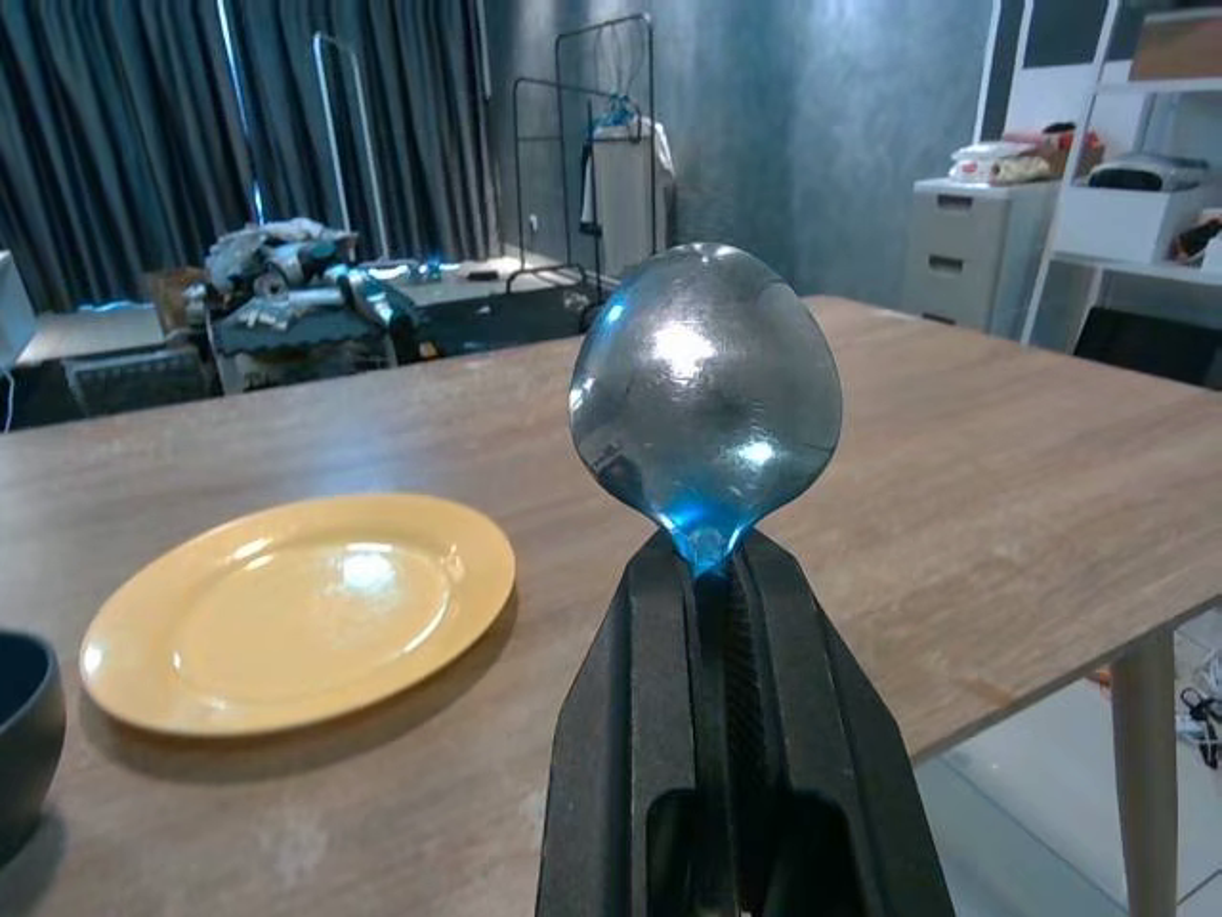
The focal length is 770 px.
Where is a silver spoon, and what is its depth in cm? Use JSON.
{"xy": [707, 392], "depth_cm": 11.0}
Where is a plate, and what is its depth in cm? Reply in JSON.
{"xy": [296, 608], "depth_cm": 40.9}
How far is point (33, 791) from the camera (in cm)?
26.6
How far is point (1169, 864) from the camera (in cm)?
69.8
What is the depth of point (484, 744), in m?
0.33
